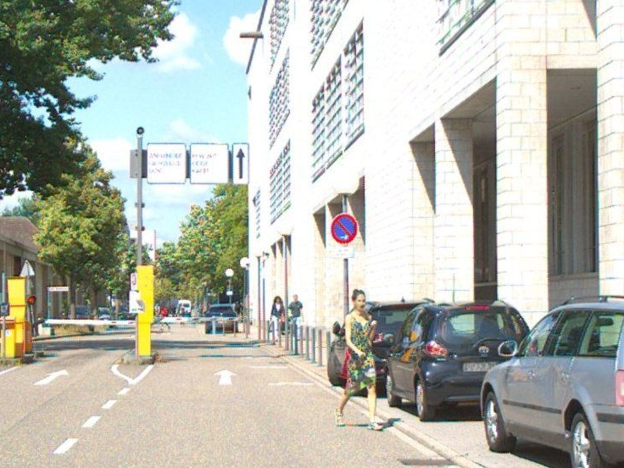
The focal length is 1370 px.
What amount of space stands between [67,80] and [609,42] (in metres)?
31.8

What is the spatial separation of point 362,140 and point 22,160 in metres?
13.6

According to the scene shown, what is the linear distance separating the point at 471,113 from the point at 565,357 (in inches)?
585

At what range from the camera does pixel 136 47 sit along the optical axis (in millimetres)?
47490

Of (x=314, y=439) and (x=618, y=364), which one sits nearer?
(x=618, y=364)

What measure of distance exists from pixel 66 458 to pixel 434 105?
1602 centimetres

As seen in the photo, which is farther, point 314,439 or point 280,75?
point 280,75

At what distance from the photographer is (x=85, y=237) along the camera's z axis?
74262 millimetres

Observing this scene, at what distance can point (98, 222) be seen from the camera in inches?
3044

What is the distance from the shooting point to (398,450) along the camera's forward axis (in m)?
14.6

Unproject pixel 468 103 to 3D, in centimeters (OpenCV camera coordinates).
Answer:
(280, -223, 2514)

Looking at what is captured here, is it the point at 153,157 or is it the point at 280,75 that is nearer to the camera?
the point at 153,157

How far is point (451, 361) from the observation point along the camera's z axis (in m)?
17.4

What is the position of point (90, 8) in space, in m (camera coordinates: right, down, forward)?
(-6.61, -6.41, 40.71)

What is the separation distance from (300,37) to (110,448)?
153 feet

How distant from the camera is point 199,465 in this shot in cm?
1306

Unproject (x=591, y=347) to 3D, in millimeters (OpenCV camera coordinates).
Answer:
(2324, 906, 11698)

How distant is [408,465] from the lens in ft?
44.0

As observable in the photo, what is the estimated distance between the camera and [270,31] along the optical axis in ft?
262

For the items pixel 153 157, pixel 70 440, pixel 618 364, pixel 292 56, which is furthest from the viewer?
pixel 292 56

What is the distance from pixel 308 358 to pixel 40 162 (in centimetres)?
1828

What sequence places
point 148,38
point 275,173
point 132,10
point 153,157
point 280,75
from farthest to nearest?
1. point 275,173
2. point 280,75
3. point 148,38
4. point 132,10
5. point 153,157

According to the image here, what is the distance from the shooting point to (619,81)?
645 inches
